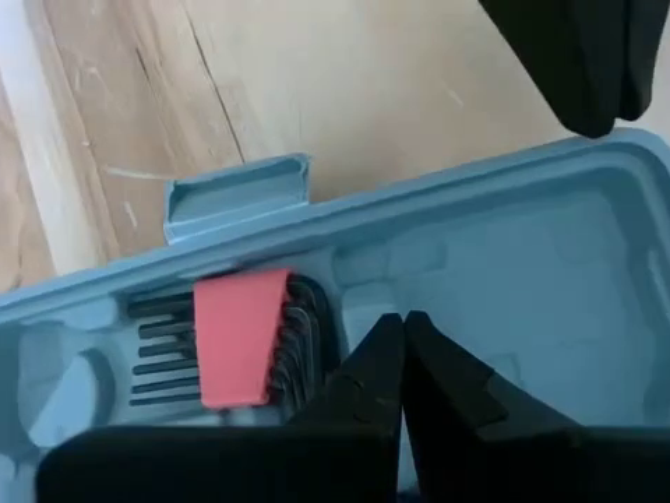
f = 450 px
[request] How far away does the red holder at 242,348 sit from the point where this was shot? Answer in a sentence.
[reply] The red holder at 242,348 lies at roughly 116 mm from the camera.
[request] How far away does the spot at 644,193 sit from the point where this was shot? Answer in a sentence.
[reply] The spot at 644,193 lies at roughly 106 mm from the camera.
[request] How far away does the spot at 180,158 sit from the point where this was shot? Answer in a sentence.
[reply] The spot at 180,158 lies at roughly 151 mm from the camera.
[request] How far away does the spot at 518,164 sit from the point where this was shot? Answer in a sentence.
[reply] The spot at 518,164 lies at roughly 107 mm from the camera.
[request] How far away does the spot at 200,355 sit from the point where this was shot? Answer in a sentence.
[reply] The spot at 200,355 lies at roughly 119 mm from the camera.
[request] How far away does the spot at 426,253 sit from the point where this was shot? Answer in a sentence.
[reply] The spot at 426,253 lies at roughly 118 mm from the camera.
